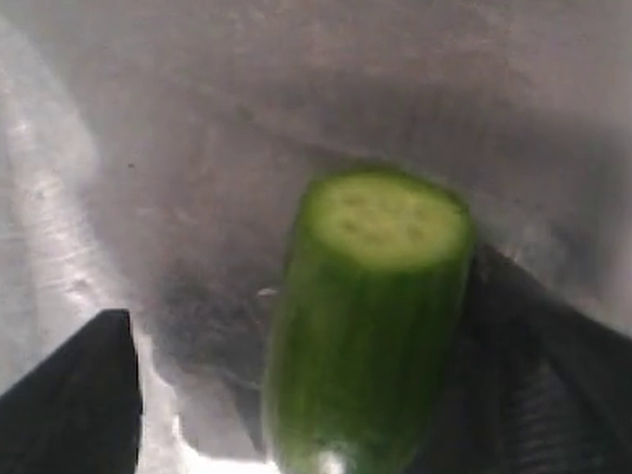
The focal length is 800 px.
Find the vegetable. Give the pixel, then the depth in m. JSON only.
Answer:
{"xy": [367, 320], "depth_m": 0.102}

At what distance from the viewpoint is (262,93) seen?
12.6cm

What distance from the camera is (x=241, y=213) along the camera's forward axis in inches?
5.08

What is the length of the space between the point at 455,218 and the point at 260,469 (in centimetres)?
5.5

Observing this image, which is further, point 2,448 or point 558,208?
point 558,208

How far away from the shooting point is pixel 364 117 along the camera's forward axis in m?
0.124

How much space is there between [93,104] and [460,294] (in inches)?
2.65

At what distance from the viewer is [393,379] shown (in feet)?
0.341

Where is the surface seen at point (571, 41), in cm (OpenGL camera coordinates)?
(3.8, 2.9, -11.8)

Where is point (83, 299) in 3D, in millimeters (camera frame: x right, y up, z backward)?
(-38, -10, -134)

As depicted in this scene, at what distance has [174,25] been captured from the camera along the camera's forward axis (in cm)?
12.7

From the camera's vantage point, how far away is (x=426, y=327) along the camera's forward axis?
0.340ft

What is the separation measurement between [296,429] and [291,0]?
65 millimetres

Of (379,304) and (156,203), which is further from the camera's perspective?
(156,203)

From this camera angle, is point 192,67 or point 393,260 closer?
point 393,260

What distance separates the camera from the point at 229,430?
133 millimetres

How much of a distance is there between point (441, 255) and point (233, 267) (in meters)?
0.040

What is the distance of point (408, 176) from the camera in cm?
11.2
